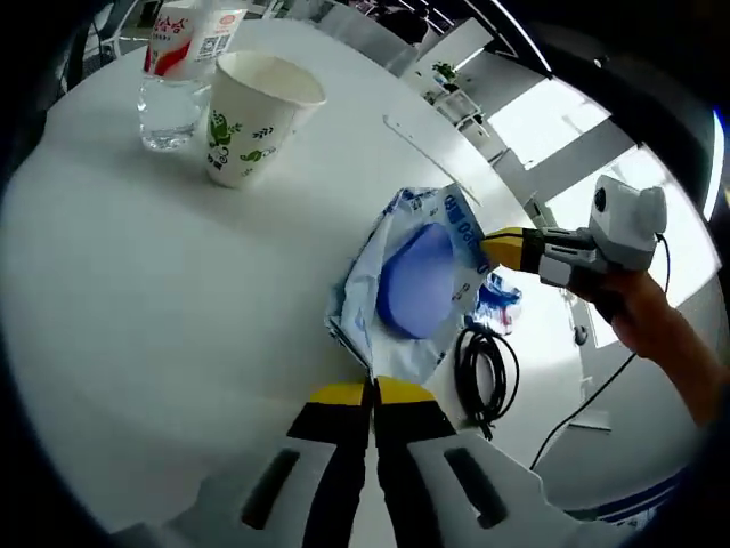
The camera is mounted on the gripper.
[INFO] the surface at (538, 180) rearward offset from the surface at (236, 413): 2337 millimeters
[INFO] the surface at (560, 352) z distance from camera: 595 millimeters
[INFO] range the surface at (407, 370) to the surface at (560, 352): 777 millimeters
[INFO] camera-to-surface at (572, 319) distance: 1215 millimeters
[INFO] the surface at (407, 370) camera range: 156 millimeters
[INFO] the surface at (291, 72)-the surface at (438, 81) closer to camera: the surface at (291, 72)
